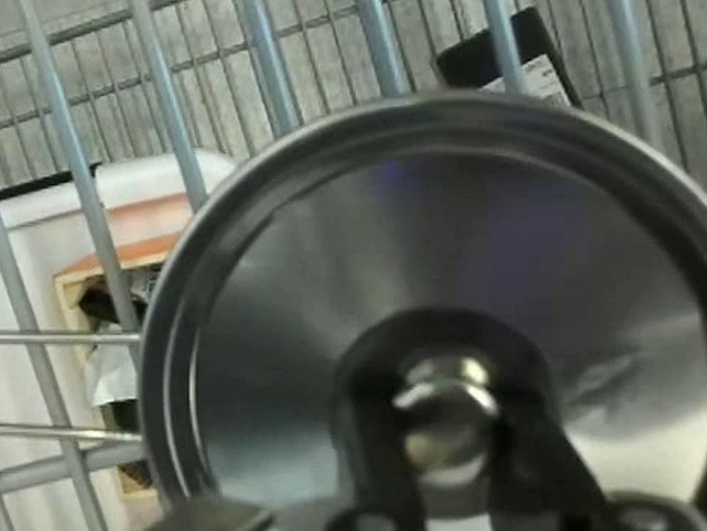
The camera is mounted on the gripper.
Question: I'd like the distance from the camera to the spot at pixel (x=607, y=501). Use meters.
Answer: 0.136 meters

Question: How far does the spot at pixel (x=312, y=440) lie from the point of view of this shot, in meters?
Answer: 0.185 meters

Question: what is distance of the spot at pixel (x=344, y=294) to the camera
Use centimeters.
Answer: 18.2 centimeters

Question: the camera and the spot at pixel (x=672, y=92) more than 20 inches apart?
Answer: Yes

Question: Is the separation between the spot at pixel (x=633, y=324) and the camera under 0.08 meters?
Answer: No

